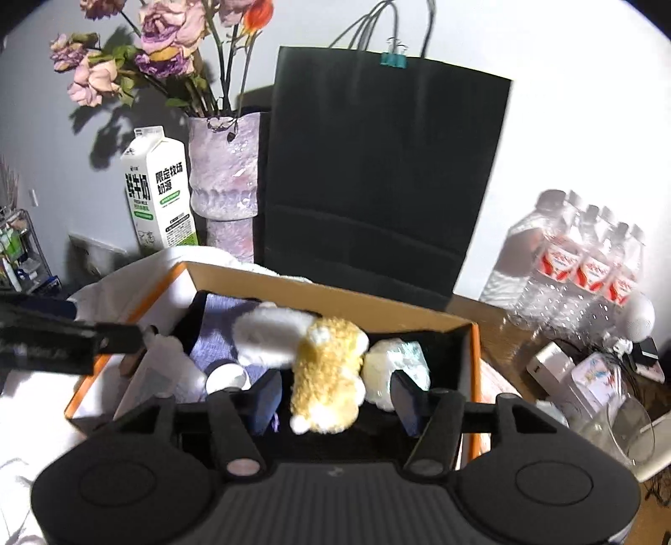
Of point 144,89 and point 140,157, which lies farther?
point 144,89

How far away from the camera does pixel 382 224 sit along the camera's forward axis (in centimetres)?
34.0

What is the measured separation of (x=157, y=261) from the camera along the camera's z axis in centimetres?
33.8

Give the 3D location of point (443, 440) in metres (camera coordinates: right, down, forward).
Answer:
(0.025, 0.033, 0.065)

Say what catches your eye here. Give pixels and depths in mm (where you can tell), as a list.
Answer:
- white plush toy (273, 331): 256 mm
- yellow plush toy (327, 361): 239 mm
- open cardboard box (420, 312): 284 mm
- black paper bag (378, 176): 310 mm
- bottled water pack (579, 260)

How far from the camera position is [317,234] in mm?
374

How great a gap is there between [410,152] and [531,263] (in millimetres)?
262

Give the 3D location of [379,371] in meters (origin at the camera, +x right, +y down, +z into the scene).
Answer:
(0.033, 0.055, 0.241)

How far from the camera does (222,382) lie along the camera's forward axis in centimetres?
26.1

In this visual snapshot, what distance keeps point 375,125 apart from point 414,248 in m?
0.142

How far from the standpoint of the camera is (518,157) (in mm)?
321

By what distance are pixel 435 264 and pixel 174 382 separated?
288mm

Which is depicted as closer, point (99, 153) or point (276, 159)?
point (276, 159)

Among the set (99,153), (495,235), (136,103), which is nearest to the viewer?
(495,235)

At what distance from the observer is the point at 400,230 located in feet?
1.097

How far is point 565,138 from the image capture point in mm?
275

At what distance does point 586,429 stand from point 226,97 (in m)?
0.545

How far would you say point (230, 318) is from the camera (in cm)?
30.8
